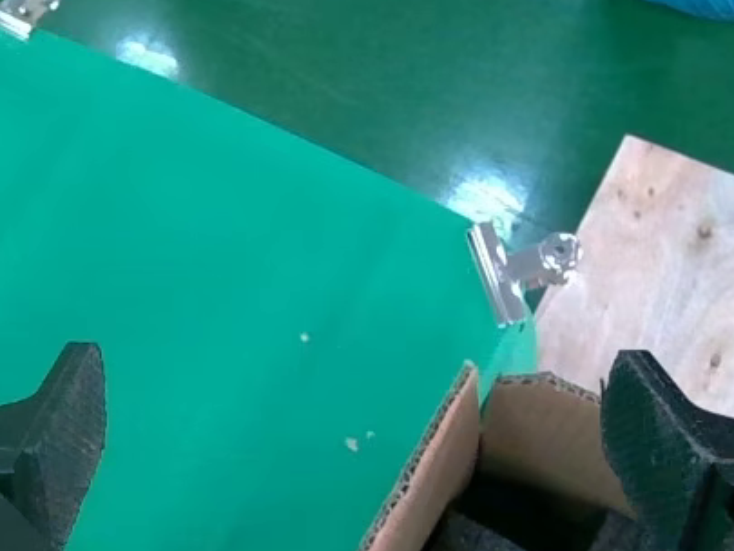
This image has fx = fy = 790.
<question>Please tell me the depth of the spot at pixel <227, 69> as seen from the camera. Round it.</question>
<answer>40 inches.</answer>
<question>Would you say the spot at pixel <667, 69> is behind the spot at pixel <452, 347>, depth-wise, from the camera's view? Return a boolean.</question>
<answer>True</answer>
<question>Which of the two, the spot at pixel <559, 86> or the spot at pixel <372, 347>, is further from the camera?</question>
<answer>The spot at pixel <559, 86>.</answer>
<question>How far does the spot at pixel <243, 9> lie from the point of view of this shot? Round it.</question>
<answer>41 inches.</answer>
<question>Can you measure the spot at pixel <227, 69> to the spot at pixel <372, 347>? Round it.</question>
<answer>23 inches.</answer>
